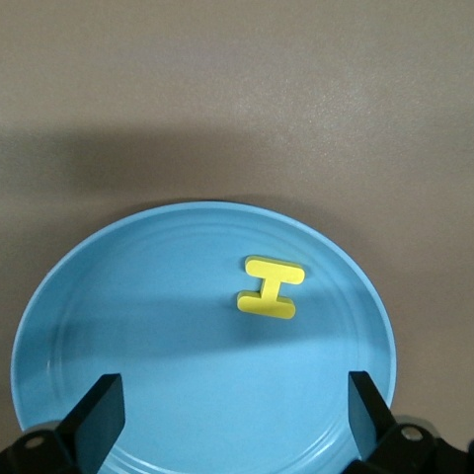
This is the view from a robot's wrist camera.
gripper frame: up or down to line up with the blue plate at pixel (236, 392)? In the end effector's frame, the vertical direction toward the blue plate at pixel (236, 392) is down.
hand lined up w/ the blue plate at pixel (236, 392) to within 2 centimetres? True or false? false
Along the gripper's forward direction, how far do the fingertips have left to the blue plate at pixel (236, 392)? Ignoring sideways offset, the blue plate at pixel (236, 392) is ahead of the fingertips along the approach axis by 5.3 centimetres.
